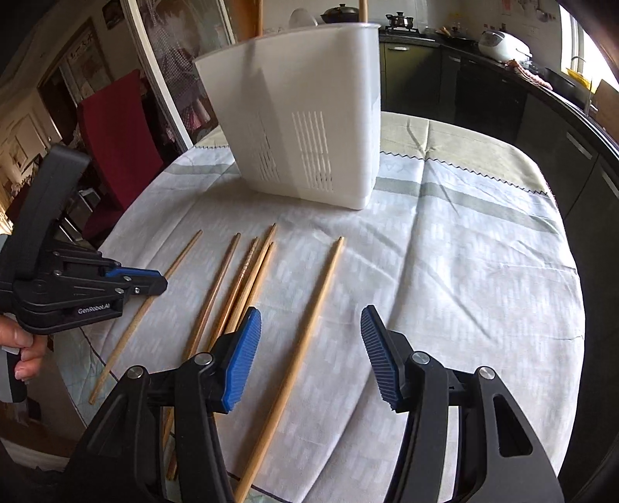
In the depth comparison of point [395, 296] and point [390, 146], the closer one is point [395, 296].
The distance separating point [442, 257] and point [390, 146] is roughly 174 mm.
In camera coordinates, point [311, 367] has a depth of 142 mm.
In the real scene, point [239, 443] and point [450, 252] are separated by 212 mm, point to point.
